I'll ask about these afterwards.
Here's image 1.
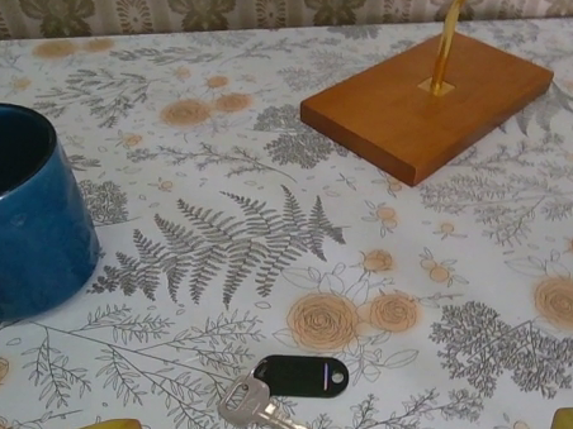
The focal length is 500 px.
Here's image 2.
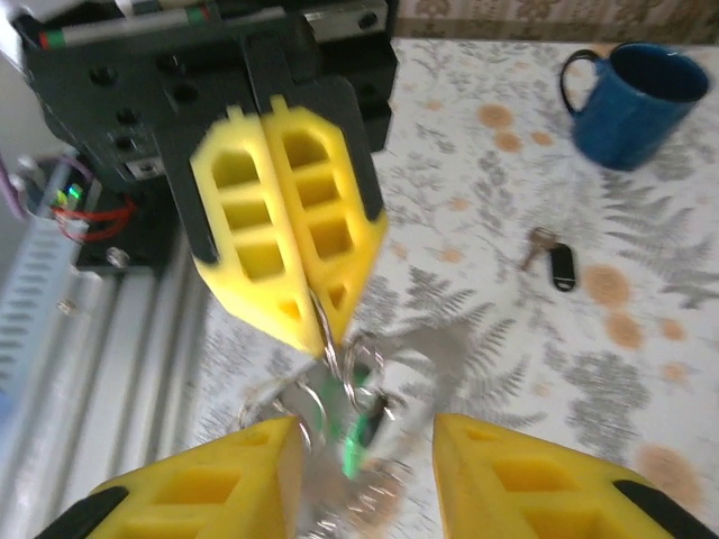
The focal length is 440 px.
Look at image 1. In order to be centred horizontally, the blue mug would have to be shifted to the right.
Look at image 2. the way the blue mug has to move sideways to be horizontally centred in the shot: left.
